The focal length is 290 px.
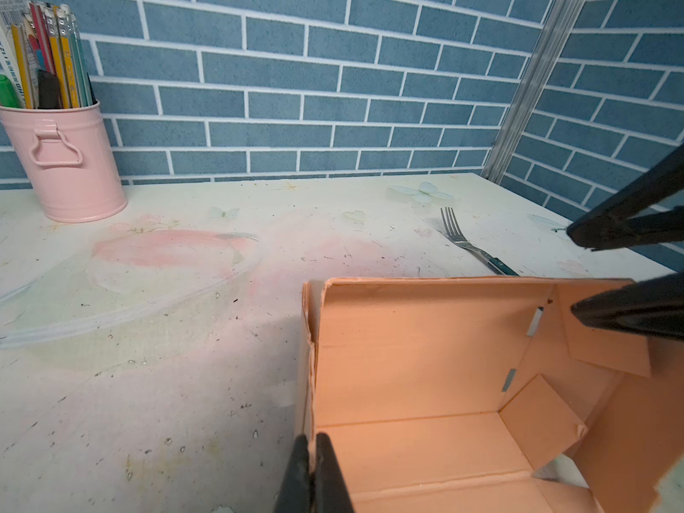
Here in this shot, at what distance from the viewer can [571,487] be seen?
0.590ft

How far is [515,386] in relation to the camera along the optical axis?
204mm

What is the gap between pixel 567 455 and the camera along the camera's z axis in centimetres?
18.0

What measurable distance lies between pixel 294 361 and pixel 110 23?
0.458 m

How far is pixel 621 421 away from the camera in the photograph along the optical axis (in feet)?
0.511

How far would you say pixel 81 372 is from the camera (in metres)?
0.185

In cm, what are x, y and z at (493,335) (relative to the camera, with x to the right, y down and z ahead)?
(9.3, 4.7, 18.8)

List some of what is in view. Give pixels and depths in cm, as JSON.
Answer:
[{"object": "pink pencil cup", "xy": [63, 163], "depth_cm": 29.8}]

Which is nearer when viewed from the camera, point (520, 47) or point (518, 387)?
point (518, 387)

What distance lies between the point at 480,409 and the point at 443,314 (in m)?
0.087

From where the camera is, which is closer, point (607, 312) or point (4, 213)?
point (607, 312)

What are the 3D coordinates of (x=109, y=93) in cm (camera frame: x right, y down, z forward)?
(-32.7, -21.3, 38.6)

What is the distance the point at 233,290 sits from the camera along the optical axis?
11.08 inches

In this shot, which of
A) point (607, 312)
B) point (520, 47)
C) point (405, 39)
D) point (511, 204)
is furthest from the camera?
point (520, 47)

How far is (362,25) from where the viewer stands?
49.5 centimetres

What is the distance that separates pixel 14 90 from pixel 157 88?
0.544 feet

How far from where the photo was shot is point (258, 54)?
445 millimetres

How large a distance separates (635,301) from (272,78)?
1.645 feet
